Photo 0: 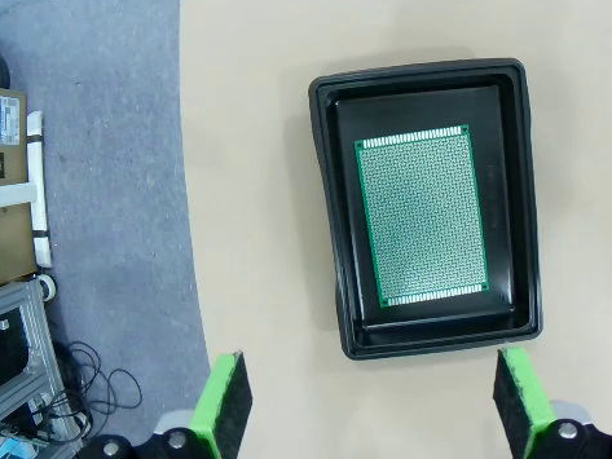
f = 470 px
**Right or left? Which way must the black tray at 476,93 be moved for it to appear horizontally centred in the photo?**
left

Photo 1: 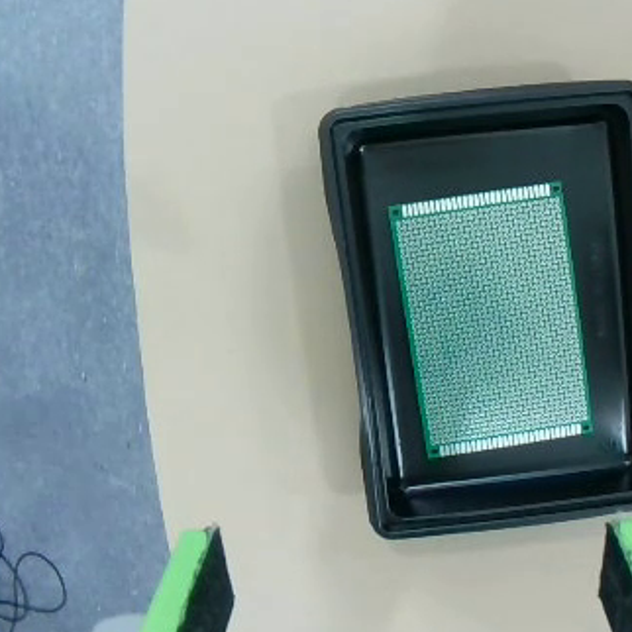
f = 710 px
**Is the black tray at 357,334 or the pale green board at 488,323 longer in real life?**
black tray

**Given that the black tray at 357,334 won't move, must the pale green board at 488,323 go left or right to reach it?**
left

